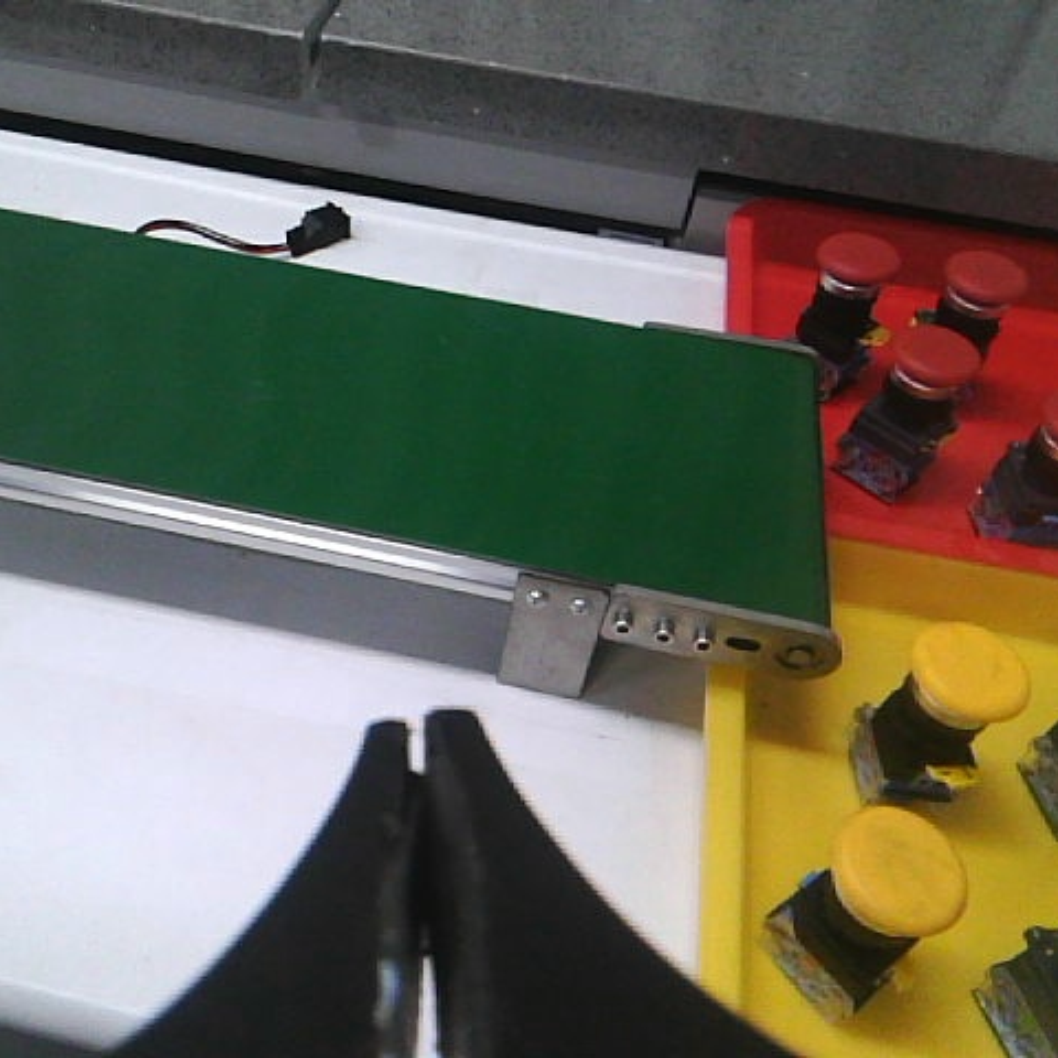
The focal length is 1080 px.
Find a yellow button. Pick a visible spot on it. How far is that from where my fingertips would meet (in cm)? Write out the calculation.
Where the fingertips would meet: pixel (439, 801), depth ~ 11.7 cm
Yellow button: pixel (895, 871), depth ~ 31.0 cm
Forward = object depth - fingertip depth = 31.0 - 11.7 = 19.3 cm
Right of the fingertips ~ 13.4 cm
Down from the fingertips ~ 7.2 cm
Total distance = sqrt(forward**2 + right**2 + down**2) = sqrt(19.3**2 + 13.4**2 + 7.2**2) = 24.6 cm
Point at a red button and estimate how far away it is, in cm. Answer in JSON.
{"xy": [984, 276], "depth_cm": 50.5}
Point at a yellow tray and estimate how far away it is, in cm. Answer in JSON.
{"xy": [779, 750], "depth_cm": 42.1}
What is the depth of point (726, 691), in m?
0.405
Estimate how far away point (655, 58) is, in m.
0.600
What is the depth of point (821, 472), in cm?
43.2
